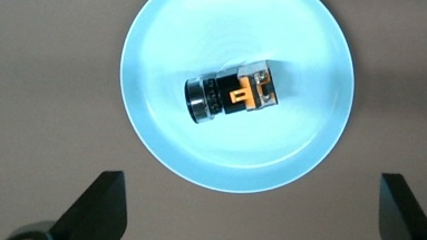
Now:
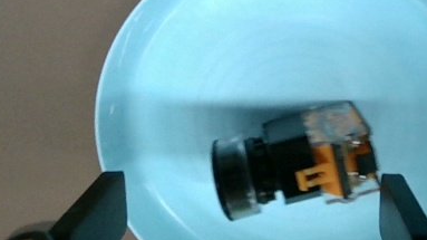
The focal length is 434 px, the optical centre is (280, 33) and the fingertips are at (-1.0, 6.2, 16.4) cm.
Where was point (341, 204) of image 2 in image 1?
[255, 111]
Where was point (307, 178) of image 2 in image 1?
[236, 95]
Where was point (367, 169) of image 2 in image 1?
[269, 91]
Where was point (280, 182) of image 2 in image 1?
[221, 99]
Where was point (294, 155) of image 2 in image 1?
[229, 83]
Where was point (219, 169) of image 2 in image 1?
[189, 93]
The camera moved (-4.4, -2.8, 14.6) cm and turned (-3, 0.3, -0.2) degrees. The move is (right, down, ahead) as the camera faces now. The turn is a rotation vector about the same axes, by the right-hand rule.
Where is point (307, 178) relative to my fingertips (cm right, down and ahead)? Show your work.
In image 1: (236, 95)
Lens distortion: small
Corrected for the turn = (236, 95) rotated by (3, -0.3, 0.2) degrees = (234, 72)
Shift in y = 72 - 178 = -106 px
Pixels from centre = 72 - 33 = 39 px
Depth = (focal length * move down - pixels from centre * move ahead) / shift = (434 * (-2.8) - 39 * 14.6) / (-106) = (-1215.2 - 569.4) / (-106) = -1784.6 / (-106) = 16.8 cm
Right of the camera = (x - centre x) * depth / focal length = (307 - 280) * 16.8 / 434 = 1.0 cm
Down from the camera = (y - centre y) * depth / focal length = (178 - 33) * 16.8 / 434 = 5.6 cm
From the fingertips = (right, down, depth) - fingertips = (1.0, 5.6, 16.8) - (-1.0, 6.2, 16.4) = (2.0, -0.6, 0.4) cm
Would the fingertips close on that exact spot? maybe
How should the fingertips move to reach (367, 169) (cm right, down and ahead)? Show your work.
In image 1: (269, 91)
Lens distortion: small
Corrected for the turn = (269, 91) rotated by (3, -0.3, 0.2) degrees = (267, 68)
Shift in y = 68 - 169 = -101 px
Pixels from centre = 68 - 33 = 35 px
Depth = (focal length * move down - pixels from centre * move ahead) / shift = (434 * (-2.8) - 35 * 14.6) / (-101) = (-1215.2 - 511) / (-101) = -1726.2 / (-101) = 17.1 cm
Right of the camera = (x - centre x) * depth / focal length = (367 - 280) * 17.1 / 434 = 3.4 cm
Down from the camera = (y - centre y) * depth / focal length = (169 - 33) * 17.1 / 434 = 5.4 cm
From the fingertips = (right, down, depth) - fingertips = (3.4, 5.4, 17.1) - (-1.0, 6.2, 16.4) = (4.4, -0.8, 0.7) cm
Would the fingertips close on that exact spot? maybe
